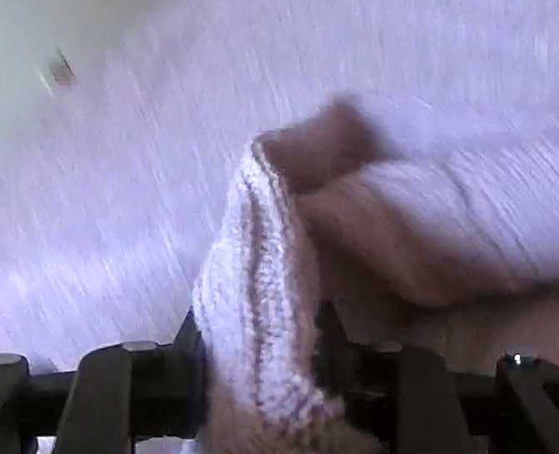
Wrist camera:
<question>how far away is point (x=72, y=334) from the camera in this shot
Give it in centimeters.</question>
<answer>36.4 cm</answer>
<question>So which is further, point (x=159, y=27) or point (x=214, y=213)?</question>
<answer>Point (x=159, y=27)</answer>
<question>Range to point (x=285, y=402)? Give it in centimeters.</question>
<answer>9.7 cm</answer>
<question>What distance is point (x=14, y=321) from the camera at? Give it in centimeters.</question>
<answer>41.1 cm</answer>
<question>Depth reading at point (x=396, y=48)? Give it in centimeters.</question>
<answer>41.5 cm</answer>
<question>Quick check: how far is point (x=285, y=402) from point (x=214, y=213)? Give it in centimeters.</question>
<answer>29.0 cm</answer>
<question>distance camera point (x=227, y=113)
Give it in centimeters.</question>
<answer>47.2 cm</answer>
